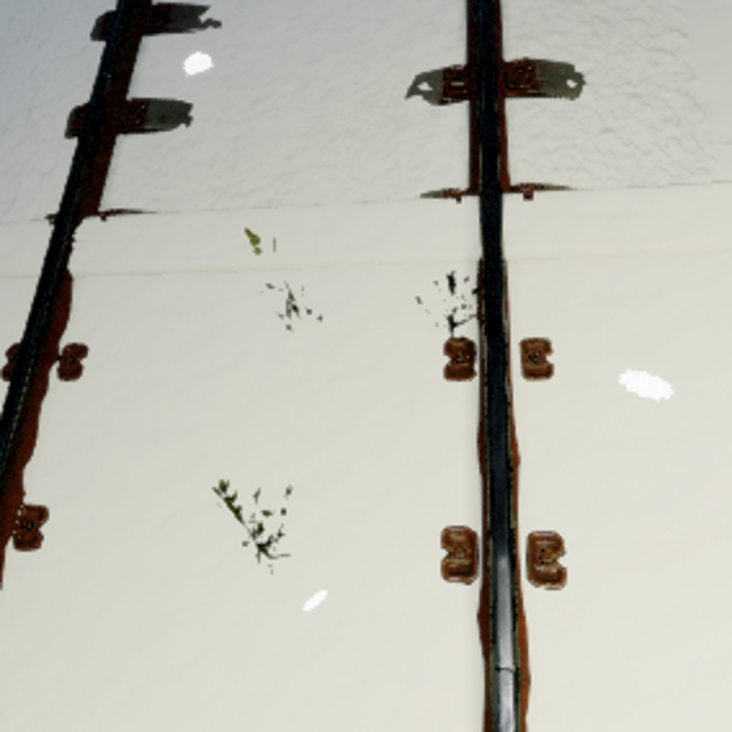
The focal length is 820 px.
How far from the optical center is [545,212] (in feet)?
12.5

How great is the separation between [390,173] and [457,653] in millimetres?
2256

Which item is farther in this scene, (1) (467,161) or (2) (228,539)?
(1) (467,161)

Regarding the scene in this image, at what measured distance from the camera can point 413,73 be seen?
4387 mm

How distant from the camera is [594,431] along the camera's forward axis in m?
3.34

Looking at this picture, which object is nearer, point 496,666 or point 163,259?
point 496,666

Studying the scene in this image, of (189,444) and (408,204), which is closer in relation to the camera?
(189,444)

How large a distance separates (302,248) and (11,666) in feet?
7.18

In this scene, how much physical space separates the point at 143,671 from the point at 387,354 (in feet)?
5.28

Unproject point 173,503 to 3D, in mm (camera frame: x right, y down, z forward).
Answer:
(-816, 572, 3374)

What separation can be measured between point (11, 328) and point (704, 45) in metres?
3.82

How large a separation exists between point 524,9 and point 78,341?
116 inches

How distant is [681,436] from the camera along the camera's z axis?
10.8ft

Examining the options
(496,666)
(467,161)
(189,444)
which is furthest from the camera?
(467,161)

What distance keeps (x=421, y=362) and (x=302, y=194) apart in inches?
46.1

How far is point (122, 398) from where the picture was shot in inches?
143

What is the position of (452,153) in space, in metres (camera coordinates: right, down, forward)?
(0.39, -1.04, 4.10)

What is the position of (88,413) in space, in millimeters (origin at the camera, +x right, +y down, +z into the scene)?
(-1277, 217, 3623)

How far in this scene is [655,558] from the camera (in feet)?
10.2

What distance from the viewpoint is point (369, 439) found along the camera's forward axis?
3.42 meters

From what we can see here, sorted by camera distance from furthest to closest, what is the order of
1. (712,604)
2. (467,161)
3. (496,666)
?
(467,161)
(712,604)
(496,666)

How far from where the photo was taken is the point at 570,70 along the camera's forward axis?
4309mm

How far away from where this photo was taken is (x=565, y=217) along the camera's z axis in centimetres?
378
